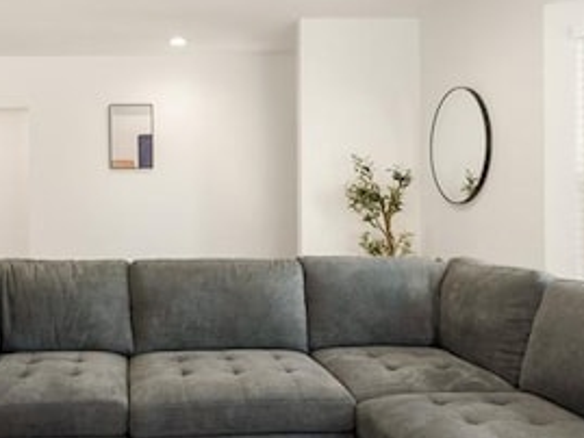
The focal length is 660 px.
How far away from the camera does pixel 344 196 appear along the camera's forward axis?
5.05 metres

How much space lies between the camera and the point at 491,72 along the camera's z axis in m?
4.30

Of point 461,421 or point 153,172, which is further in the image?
point 153,172

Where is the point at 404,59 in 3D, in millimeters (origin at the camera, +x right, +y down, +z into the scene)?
(798, -1197, 5134)

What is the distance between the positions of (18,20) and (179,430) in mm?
3299

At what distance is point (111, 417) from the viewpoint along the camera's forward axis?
2405 mm

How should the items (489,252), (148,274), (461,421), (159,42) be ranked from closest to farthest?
1. (461,421)
2. (148,274)
3. (489,252)
4. (159,42)

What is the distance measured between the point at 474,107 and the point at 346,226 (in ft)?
4.01

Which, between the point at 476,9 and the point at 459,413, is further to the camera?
the point at 476,9

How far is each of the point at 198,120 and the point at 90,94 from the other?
1025mm

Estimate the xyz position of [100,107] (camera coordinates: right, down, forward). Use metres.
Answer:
(-1.74, -1.02, 5.76)

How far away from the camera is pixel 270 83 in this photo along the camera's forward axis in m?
6.09

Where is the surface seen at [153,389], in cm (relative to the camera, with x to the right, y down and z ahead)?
(-54, 65, 253)

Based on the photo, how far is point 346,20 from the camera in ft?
16.4

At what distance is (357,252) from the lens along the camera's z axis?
5104 mm

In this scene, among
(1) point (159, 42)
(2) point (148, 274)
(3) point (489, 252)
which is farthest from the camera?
(1) point (159, 42)

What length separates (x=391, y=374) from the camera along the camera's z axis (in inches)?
111

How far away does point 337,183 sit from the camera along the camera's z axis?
5.05m

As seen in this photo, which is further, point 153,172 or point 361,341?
point 153,172

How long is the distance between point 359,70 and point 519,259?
1808mm

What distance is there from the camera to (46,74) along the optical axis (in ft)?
18.5

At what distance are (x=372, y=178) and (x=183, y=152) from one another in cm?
181

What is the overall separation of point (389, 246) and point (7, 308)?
289 cm
